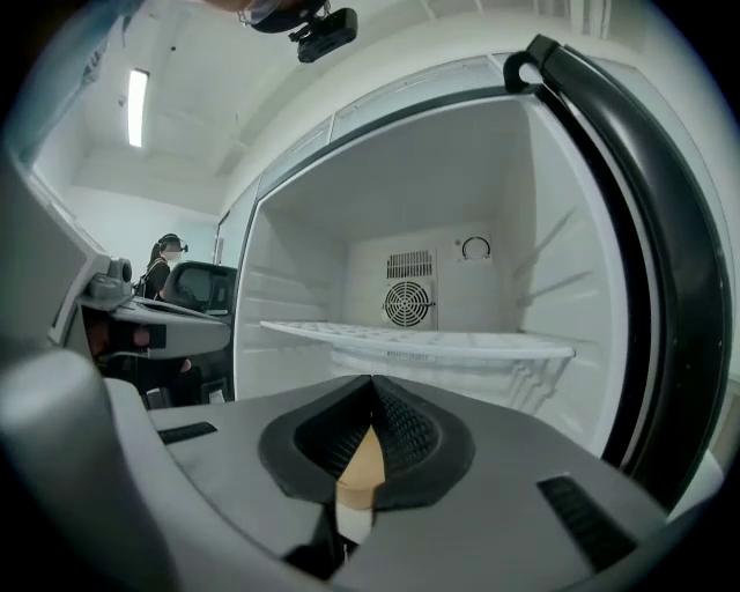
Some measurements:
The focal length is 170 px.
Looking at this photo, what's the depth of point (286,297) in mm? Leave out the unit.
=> 290
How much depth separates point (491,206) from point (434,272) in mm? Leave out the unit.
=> 84
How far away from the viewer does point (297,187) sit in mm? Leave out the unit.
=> 211
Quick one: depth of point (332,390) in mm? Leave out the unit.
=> 82
